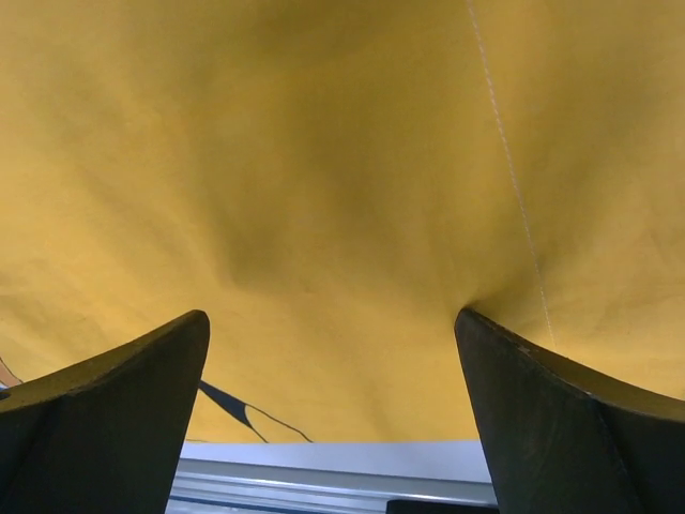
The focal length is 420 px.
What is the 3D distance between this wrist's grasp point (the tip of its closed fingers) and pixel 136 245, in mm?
76

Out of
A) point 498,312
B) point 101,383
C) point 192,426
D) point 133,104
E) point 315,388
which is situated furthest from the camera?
point 192,426

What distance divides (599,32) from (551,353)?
0.071 metres

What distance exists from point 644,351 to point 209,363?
0.180 meters

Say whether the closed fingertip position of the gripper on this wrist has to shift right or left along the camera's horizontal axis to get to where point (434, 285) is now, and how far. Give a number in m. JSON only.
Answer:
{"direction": "right", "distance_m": 0.034}

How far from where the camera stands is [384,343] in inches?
6.49

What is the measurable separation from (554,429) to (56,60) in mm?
146

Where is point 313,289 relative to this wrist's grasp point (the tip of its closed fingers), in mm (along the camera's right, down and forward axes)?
(-7, -10, 1)

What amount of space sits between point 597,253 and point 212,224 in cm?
11.6

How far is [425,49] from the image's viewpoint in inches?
3.48

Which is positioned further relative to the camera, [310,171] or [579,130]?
[310,171]

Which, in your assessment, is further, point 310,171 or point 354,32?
point 310,171

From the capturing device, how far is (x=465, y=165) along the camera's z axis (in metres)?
0.105

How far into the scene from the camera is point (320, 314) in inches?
6.29

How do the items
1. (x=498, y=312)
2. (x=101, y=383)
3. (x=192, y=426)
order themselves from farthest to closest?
(x=192, y=426) → (x=498, y=312) → (x=101, y=383)

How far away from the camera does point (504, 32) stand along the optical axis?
3.28 inches

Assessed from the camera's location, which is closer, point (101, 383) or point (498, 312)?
point (101, 383)

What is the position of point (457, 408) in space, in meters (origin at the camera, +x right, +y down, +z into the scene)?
(0.052, 0.067, 0.190)

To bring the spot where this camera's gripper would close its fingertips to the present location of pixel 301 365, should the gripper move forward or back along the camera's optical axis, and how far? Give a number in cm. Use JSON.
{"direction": "forward", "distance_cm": 4.0}

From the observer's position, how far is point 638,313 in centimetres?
12.9

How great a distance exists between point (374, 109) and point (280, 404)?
170 mm

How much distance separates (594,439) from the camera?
2.77 inches

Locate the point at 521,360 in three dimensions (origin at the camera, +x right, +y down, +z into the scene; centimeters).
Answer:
(4.3, 2.4, 9.9)

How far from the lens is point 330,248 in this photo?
5.29 inches

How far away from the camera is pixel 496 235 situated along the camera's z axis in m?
0.118

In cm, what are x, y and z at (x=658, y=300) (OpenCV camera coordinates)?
(9.5, 1.2, 12.4)
